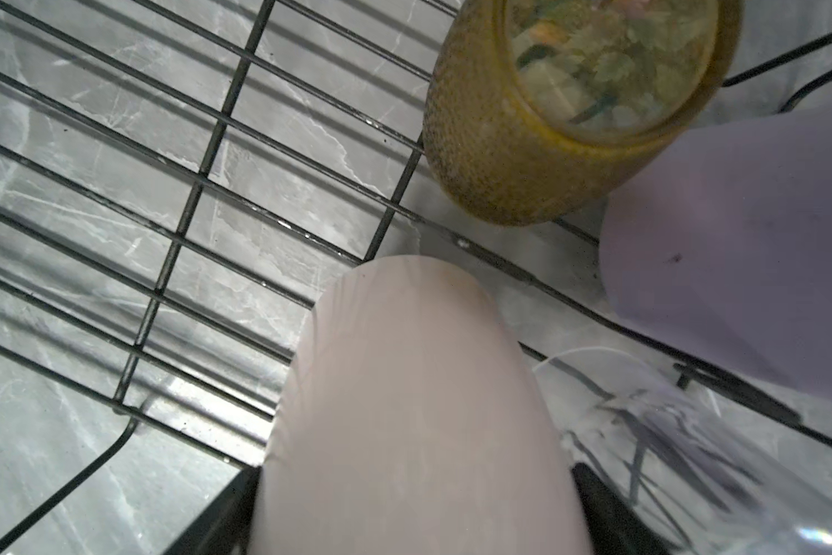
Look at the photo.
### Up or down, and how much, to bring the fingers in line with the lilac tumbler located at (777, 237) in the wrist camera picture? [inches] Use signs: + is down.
-2.1

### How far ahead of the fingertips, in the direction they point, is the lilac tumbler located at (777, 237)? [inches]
0.8

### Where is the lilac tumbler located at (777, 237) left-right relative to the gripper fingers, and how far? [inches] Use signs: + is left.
-3.5

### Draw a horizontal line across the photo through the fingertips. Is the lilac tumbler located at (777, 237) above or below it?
above

